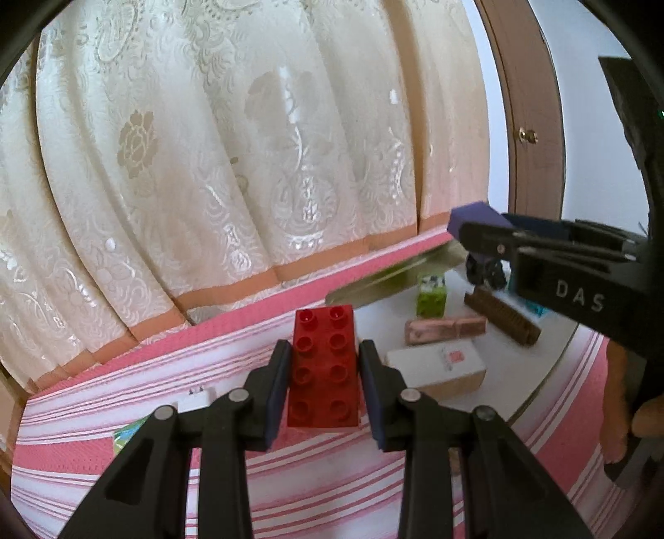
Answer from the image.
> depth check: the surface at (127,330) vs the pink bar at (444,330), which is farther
the surface at (127,330)
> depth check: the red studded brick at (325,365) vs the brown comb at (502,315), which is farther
the brown comb
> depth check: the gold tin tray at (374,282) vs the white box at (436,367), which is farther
the gold tin tray
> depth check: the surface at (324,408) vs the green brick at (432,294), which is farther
the green brick at (432,294)
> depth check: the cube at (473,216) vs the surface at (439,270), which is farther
the surface at (439,270)
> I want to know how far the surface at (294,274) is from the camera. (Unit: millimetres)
383 mm
